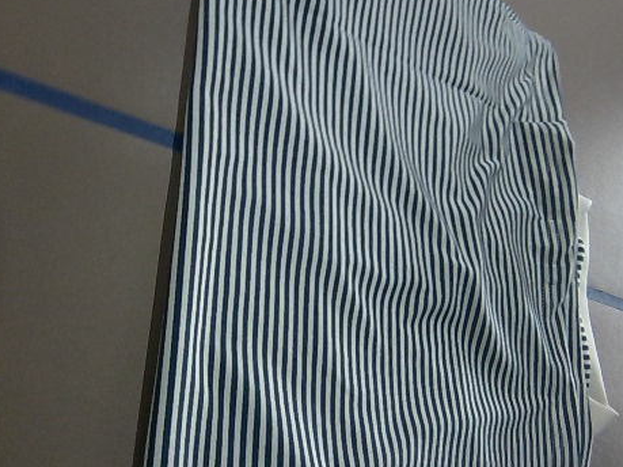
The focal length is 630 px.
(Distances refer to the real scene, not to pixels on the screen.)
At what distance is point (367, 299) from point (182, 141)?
0.140 metres

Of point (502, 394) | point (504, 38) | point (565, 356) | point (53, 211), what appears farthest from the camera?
point (504, 38)

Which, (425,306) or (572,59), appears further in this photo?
(572,59)

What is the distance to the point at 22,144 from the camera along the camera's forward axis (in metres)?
0.265

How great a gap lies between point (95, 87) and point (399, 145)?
0.666 ft

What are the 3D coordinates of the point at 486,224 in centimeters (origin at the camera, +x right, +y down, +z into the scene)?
(12.0, -0.6, 44.4)

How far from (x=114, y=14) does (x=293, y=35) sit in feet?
0.359

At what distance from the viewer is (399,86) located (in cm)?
42.1

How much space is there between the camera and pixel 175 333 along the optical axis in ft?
0.950

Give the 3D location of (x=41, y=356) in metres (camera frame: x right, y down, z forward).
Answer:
(-0.112, 0.051, 0.255)

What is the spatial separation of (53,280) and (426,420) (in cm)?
22.7

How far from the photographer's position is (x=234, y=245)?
32.0cm

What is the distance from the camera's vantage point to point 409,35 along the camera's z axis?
43.3 cm

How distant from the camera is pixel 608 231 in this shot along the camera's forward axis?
1.826 ft

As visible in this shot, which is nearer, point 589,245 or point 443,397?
point 443,397

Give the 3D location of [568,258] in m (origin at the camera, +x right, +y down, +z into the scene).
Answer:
(0.185, 0.018, 0.472)

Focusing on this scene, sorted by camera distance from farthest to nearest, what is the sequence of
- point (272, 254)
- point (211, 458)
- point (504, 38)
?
point (504, 38) > point (272, 254) > point (211, 458)

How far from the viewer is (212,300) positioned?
0.306 meters

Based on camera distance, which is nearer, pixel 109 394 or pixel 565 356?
pixel 109 394

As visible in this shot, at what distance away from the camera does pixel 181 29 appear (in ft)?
1.070

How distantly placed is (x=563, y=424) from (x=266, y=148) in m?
0.286

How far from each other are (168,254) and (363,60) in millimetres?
185

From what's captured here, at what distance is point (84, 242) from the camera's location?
10.82 inches
